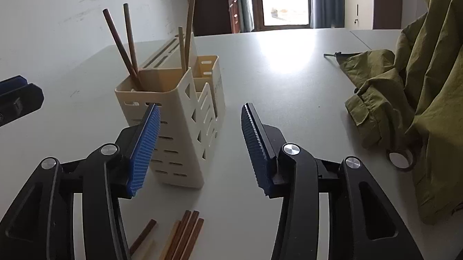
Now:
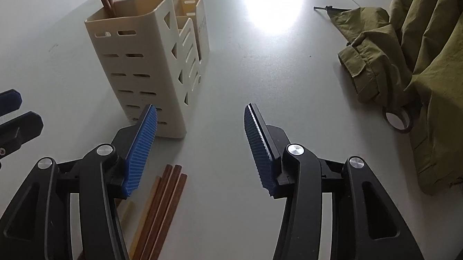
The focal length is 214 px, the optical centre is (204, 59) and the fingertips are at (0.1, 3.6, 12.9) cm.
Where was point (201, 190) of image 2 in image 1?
[216, 232]
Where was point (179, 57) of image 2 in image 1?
[198, 120]
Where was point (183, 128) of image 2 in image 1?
[200, 179]
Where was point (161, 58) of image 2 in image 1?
[183, 125]
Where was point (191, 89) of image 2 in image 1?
[208, 145]
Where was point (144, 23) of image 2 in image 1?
[168, 98]
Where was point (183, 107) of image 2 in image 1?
[201, 162]
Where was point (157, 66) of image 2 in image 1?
[179, 131]
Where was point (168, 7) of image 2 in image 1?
[188, 80]
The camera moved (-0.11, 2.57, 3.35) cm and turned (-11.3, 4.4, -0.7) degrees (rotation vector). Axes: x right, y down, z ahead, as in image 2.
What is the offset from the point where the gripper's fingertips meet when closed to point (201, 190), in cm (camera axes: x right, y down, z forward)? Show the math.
Match in image 1: (216, 232)
Lens distortion: too large to triangulate
Depth: about 19.3 cm
Right of the camera: about -0.2 cm
Down from the camera: about 13.7 cm
From the fingertips = (right, down, depth) - fingertips = (-0.2, 13.7, 19.3) - (0.1, 3.6, 12.9) = (-0.3, 10.1, 6.4) cm
Between the fingers? no
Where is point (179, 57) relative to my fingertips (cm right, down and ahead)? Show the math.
Match in image 1: (198, 120)
Lens distortion: too large to triangulate
Depth: about 22.9 cm
Right of the camera = (x - centre x) * depth / focal length = (179 - 204) * 22.9 / 214 = -2.7 cm
Down from the camera = (y - centre y) * depth / focal length = (57 - 59) * 22.9 / 214 = -0.2 cm
From the fingertips = (right, down, depth) - fingertips = (-2.7, -0.2, 22.9) - (0.1, 3.6, 12.9) = (-2.8, -3.8, 10.0) cm
Between the fingers? no
